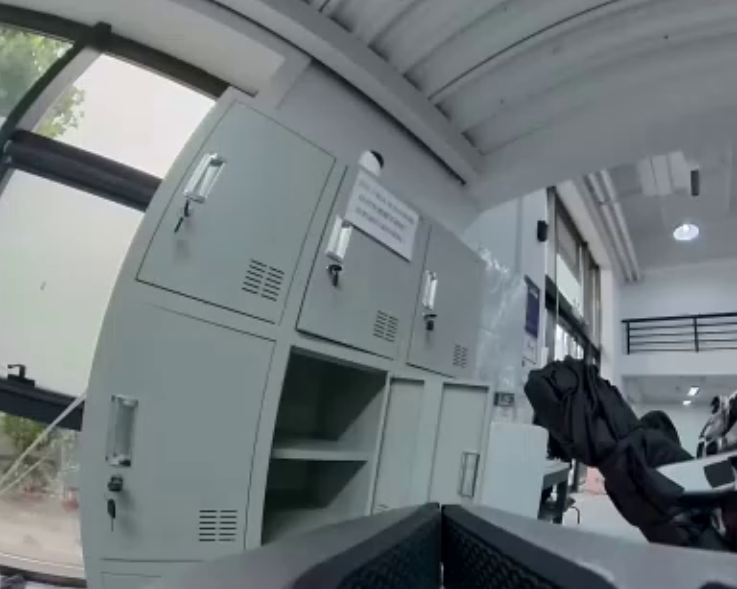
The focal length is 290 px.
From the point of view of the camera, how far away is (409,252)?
780 mm

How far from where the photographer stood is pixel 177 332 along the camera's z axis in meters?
0.452

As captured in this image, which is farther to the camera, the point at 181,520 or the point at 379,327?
the point at 379,327

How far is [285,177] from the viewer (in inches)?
24.53

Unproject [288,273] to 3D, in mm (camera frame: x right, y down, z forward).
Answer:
(-156, -43, 588)

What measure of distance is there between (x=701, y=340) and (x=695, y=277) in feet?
4.634

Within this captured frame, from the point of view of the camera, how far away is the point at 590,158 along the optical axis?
1210mm

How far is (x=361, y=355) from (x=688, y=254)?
743.7cm

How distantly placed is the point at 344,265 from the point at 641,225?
6624mm

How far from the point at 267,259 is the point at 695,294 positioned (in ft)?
24.770

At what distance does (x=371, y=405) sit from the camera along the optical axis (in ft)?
2.335

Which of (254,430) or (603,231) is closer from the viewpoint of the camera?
(254,430)

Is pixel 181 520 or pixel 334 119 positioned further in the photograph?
pixel 334 119

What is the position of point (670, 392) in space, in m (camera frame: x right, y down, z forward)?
(5.863, 1.592, 3.542)

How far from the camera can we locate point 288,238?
0.603 meters

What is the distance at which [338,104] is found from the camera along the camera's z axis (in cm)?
135.4

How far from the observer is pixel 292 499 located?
747 millimetres

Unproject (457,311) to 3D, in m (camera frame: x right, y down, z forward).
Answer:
(0.269, 0.047, 0.857)

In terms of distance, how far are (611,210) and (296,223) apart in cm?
584.9

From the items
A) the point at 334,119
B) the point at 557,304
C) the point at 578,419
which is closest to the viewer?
the point at 578,419

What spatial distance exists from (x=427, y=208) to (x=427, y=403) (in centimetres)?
123.4

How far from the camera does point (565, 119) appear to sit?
1.324m

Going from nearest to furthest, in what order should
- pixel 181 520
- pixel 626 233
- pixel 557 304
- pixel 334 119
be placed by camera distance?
1. pixel 181 520
2. pixel 334 119
3. pixel 557 304
4. pixel 626 233
